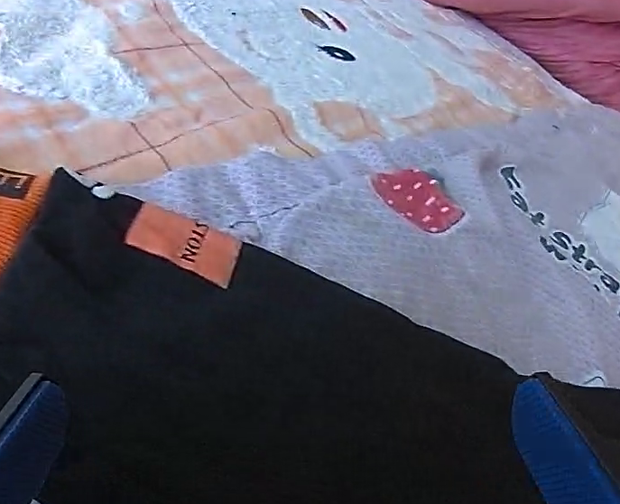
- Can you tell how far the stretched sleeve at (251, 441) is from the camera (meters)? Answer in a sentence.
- From where the picture was taken, the stretched sleeve at (251, 441) is about 0.162 m away.
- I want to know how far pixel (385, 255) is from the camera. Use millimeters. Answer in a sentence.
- From the viewpoint of this photo, pixel (385, 255) is 262 mm away.
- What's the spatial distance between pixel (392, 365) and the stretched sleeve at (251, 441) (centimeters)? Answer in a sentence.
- The distance from pixel (392, 365) to the stretched sleeve at (251, 441) is 7.1 cm.
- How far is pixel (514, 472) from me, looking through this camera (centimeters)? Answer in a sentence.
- The z-distance from the camera to pixel (514, 472) is 19.3 cm.
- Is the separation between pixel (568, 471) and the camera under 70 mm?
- no
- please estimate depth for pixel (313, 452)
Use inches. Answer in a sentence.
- In camera coordinates, pixel (313, 452) has a depth of 6.7 in.
